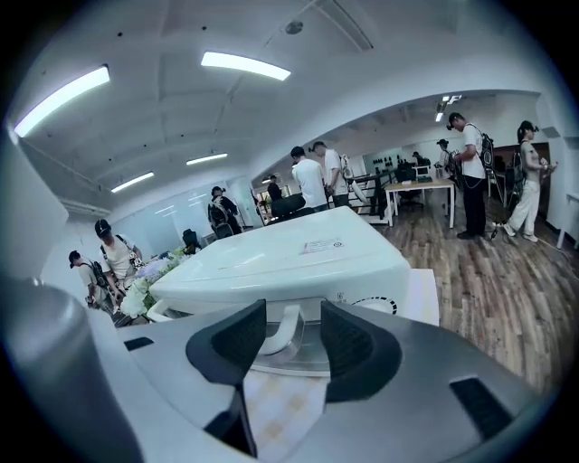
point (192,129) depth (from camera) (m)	2.96
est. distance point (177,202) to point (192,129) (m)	2.38
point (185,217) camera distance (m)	4.01
